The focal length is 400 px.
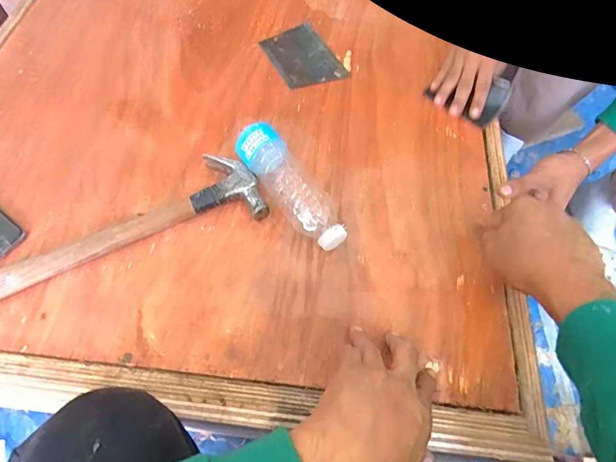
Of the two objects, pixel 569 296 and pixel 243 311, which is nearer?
pixel 569 296

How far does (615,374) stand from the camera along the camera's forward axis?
265 millimetres

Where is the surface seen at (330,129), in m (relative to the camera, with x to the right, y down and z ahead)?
(0.031, -0.140, 0.560)

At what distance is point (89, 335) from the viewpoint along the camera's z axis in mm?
420

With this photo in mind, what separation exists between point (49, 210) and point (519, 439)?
56.6 centimetres

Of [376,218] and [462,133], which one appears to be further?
[462,133]

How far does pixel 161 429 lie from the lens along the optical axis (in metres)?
0.30

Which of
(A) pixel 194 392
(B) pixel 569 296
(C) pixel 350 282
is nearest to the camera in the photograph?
(B) pixel 569 296

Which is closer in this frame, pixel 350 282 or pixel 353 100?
pixel 350 282

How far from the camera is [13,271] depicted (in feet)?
1.40

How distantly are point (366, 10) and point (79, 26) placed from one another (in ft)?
1.55

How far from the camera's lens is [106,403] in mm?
306

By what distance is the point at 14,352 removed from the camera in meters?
0.41

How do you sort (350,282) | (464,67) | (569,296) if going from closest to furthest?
(569,296) → (350,282) → (464,67)

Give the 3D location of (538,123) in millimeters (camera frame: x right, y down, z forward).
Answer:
(354, -164, 619)

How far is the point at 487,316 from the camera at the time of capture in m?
0.43

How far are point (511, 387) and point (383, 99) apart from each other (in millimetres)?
406

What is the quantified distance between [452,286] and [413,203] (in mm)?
113

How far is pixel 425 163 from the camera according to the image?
532 mm

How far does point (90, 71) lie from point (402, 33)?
490 mm

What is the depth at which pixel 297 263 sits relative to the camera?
46.5 centimetres

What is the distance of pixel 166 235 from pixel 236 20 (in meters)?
0.41

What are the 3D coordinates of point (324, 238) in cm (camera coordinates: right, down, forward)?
(1.8, 0.9, 44.0)
